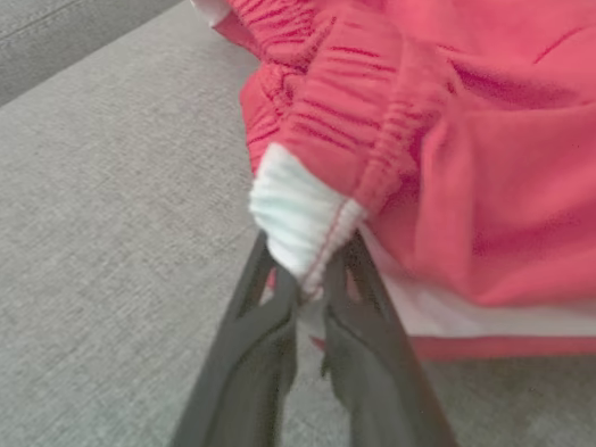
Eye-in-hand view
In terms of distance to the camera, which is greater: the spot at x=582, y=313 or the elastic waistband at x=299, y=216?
spot at x=582, y=313

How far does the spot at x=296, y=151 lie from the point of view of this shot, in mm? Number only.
84

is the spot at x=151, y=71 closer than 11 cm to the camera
No.

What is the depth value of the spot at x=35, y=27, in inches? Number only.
14.0

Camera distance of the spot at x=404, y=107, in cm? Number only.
9.2

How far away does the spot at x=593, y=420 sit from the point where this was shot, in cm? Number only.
11.1

